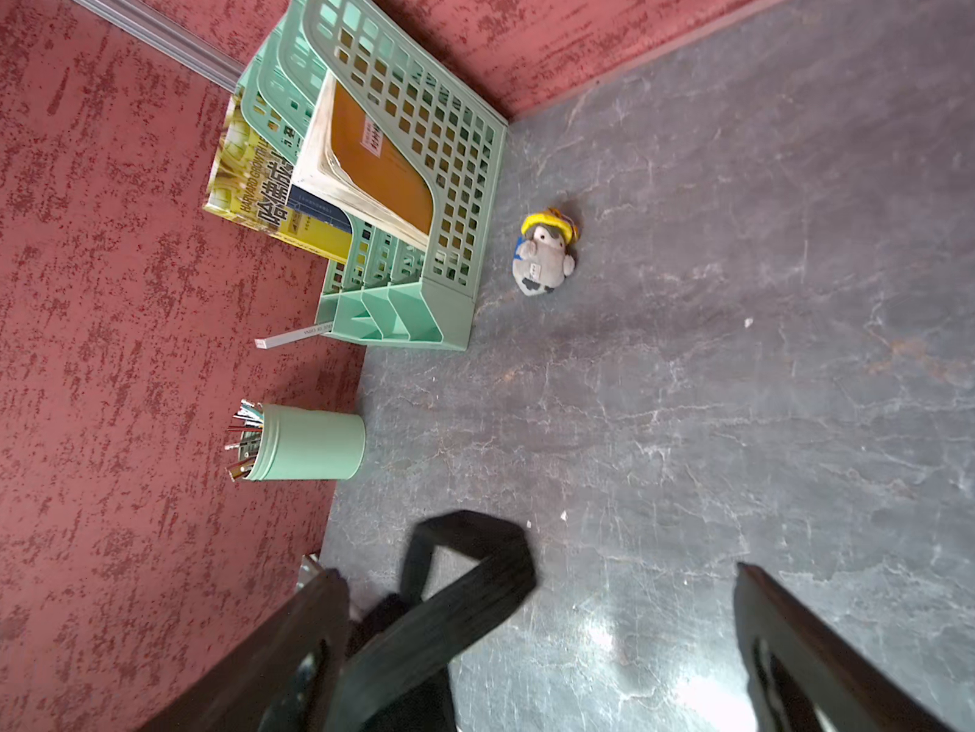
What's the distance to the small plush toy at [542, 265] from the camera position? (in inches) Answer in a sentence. The z-distance from the camera to the small plush toy at [542, 265] is 17.3in.
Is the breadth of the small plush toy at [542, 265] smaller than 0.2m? Yep.
